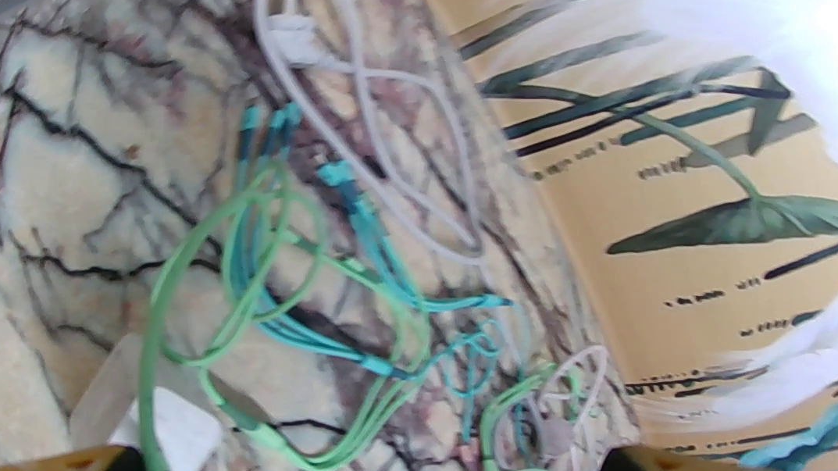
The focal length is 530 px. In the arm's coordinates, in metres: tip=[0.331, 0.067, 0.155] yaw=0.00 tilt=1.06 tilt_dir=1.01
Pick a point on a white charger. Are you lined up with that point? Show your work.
White charger: at (172, 437)
Where the gripper would land if it went straight down: (170, 437)
Gap right in the image ≈ 0.001 m
Gap up in the image ≈ 0.000 m
Image right, in the arm's axes = (cos(yaw), sin(yaw)) = (cos(0.00), sin(0.00)) = (1.000, 0.000)
Image up, in the arm's axes = (-sin(yaw), cos(yaw)) = (0.000, 1.000)
Move = gap right × image right + gap up × image up = 0.001 × (1.000, 0.000) + 0.000 × (0.000, 1.000) = (0.001, 0.000) m
Goal = tip + move = (0.331, 0.067) + (0.001, 0.000) = (0.332, 0.067) m
Distance to move = √(0.001² + 0.000²) = 0.001 m
Lined up (within 0.02 m)? 0.001 < 0.02, so yes
